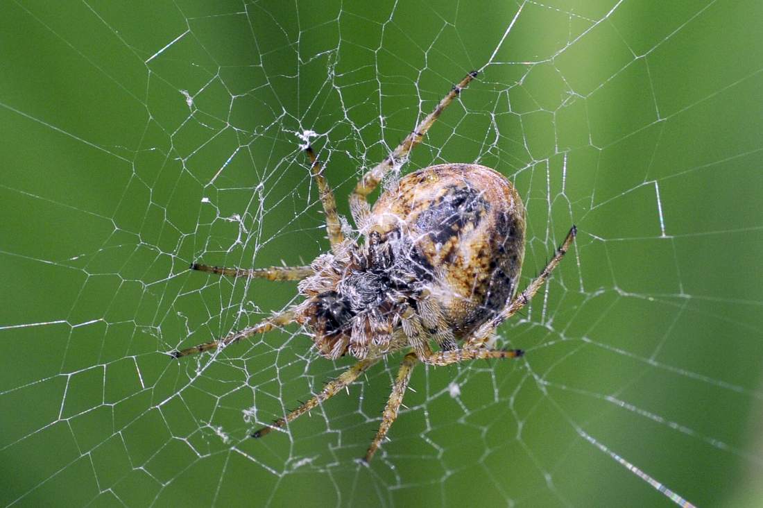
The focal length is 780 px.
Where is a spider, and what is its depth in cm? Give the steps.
Pixel: (405, 273)
Endpoints: (252, 434), (518, 196)
Size in the image = √((518 − 252)² + (434 − 196)²) = 357 px
Real size ≈ 1.4 cm
Depth = focal length × real size ÷ size in the image = 780 × 1.4 ÷ 357 = 3.1 cm
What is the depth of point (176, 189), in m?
0.026
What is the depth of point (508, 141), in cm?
3.0
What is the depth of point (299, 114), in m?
0.028
